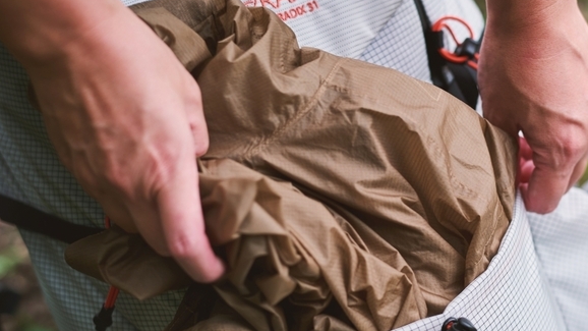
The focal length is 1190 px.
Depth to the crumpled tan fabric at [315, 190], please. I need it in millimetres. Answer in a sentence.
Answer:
The camera is separated from the crumpled tan fabric at [315, 190] by 686 mm.
